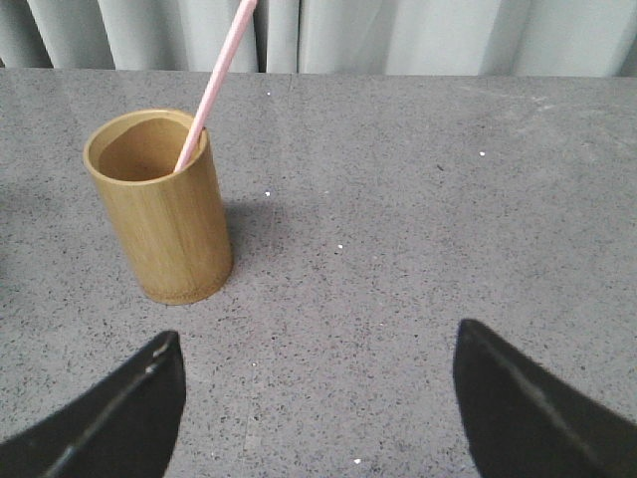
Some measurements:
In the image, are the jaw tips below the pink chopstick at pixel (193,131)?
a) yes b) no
a)
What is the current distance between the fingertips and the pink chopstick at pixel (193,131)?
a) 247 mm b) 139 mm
a)
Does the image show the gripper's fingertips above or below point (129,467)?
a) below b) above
b)
